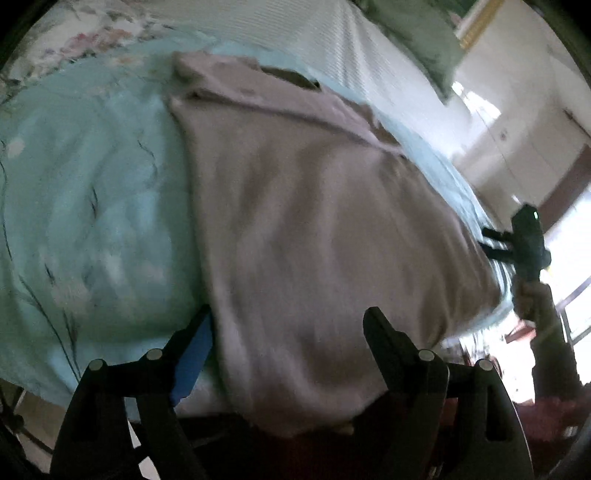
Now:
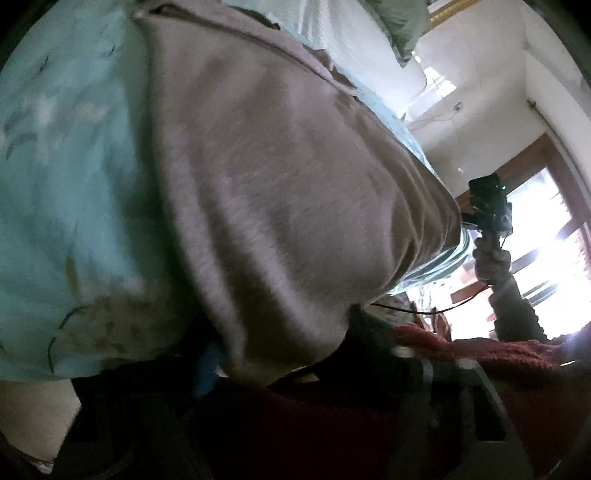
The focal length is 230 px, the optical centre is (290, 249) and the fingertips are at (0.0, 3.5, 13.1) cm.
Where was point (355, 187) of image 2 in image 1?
[386, 290]
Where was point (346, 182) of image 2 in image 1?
[378, 284]
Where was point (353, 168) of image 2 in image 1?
[388, 264]
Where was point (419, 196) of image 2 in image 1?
[457, 270]
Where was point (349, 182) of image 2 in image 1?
[381, 284]
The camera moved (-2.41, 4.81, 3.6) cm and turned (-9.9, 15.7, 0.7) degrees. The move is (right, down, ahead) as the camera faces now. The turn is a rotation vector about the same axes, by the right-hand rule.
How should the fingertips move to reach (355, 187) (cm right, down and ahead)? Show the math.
Match in image 1: (386, 290)
Lens distortion: too large to triangulate
Depth ≈ 16.0 cm
Right of the camera ≈ 4.7 cm
Down from the camera ≈ -4.5 cm
Offset = (right, down, depth) − fingertips = (4.7, -4.5, 16.0) − (0.0, 3.5, 13.1) = (4.7, -8.0, 2.9) cm
Would the fingertips close on that exact spot? no
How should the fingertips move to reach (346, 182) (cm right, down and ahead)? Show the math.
Match in image 1: (378, 284)
Lens distortion: too large to triangulate
Depth ≈ 15.4 cm
Right of the camera ≈ 3.9 cm
Down from the camera ≈ -4.7 cm
Offset = (right, down, depth) − fingertips = (3.9, -4.7, 15.4) − (0.0, 3.5, 13.1) = (3.9, -8.2, 2.3) cm
Would the fingertips close on that exact spot? no
